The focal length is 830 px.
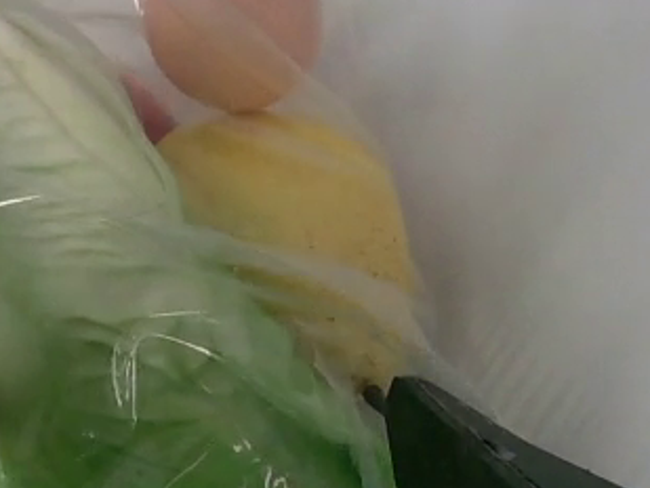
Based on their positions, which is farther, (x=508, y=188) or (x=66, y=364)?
(x=508, y=188)

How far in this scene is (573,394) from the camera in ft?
0.752

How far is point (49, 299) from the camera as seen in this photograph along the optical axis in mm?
139

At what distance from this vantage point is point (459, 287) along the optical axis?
0.247m

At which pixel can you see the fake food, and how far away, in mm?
[74,297], 140 mm

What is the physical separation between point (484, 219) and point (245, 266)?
0.367ft

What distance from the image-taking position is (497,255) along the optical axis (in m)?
0.246

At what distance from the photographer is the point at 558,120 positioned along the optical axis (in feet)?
0.823

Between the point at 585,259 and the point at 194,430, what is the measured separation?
0.451 ft

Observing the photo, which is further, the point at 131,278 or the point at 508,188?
the point at 508,188

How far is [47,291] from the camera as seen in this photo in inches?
5.47

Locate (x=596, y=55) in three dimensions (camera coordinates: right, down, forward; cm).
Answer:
(7.7, -5.4, 25.3)

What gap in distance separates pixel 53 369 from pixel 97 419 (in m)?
0.012

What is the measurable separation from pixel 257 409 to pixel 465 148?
0.455ft

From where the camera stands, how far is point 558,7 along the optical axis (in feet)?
0.855

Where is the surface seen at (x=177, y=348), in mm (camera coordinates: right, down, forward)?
(-26, 18, 141)

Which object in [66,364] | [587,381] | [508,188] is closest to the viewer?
[66,364]

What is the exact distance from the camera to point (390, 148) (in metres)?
0.265
